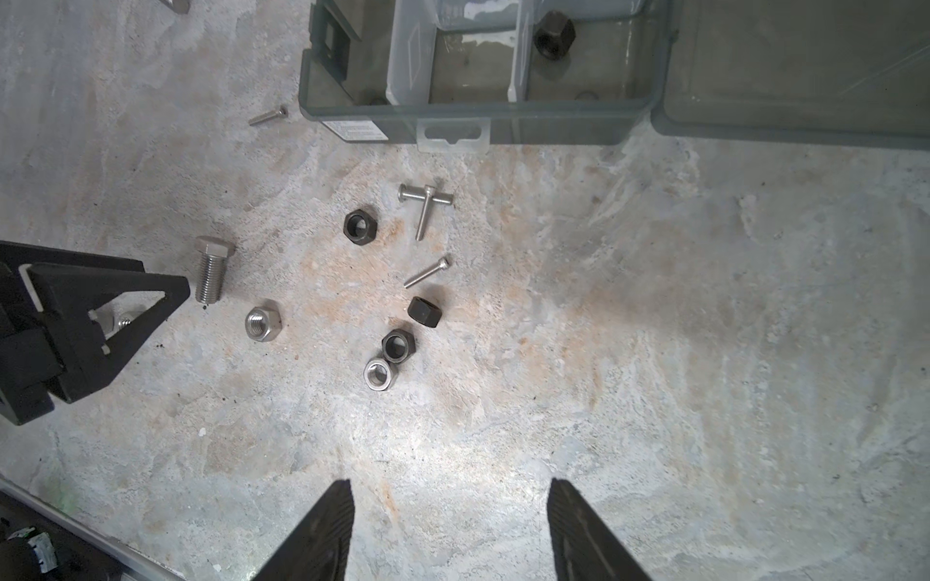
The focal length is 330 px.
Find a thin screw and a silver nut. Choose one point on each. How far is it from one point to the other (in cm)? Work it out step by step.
Thin screw: at (441, 265), depth ~ 22.3 cm
Silver nut: at (263, 319), depth ~ 26.3 cm
Difference in the image plane ~ 14.8 cm
Depth difference = 26.3 - 22.3 = 4.0 cm
Straight-line distance = sqrt(difference in the image plane**2 + depth difference**2) = sqrt(14.8**2 + 4.0**2) = 15.3 cm
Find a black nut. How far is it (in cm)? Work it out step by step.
Position in the image: (553, 37)
Edges: (538, 26), (571, 44)
Size in the image = sqrt((571 - 538)**2 + (44 - 26)**2) = 38 px
True size ~ 2.1 cm
Depth = focal length * true size / size in the image = 330 * 2.1 / 38 = 18.2 cm
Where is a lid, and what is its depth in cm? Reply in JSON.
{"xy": [812, 71], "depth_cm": 17.3}
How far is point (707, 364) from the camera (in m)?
0.188
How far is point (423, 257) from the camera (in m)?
0.233
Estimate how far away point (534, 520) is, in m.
0.215
